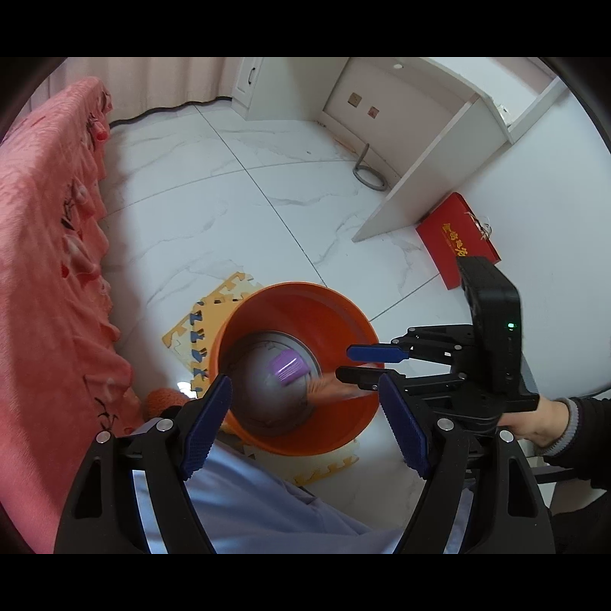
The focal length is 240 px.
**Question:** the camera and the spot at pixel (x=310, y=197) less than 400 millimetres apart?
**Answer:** nope

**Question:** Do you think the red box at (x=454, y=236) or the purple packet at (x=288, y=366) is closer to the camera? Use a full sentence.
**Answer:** The red box at (x=454, y=236) and the purple packet at (x=288, y=366) differ in depth, and the closer of them is the purple packet.

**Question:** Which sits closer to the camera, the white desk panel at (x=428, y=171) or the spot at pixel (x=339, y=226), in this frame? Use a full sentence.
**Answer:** In this photo, of the white desk panel at (x=428, y=171) and the spot at pixel (x=339, y=226), the one closer to the camera is the white desk panel at (x=428, y=171).

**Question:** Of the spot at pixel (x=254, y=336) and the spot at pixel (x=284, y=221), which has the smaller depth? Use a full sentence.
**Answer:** Of the spot at pixel (x=254, y=336) and the spot at pixel (x=284, y=221), the one in front from the camera's view is the spot at pixel (x=254, y=336).

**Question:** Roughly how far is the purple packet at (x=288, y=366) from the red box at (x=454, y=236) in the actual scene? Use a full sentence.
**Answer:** In the real scene, the purple packet at (x=288, y=366) and the red box at (x=454, y=236) are separated by 918 millimetres, point to point.

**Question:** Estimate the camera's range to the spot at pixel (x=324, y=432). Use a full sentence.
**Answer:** In this image, the depth of the spot at pixel (x=324, y=432) is roughly 363 millimetres.

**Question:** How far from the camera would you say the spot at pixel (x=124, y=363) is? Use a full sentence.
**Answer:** The range from the camera to the spot at pixel (x=124, y=363) is 316 millimetres.

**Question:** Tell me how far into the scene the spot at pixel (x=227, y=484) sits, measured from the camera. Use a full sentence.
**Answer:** In this image, the depth of the spot at pixel (x=227, y=484) is roughly 174 millimetres.

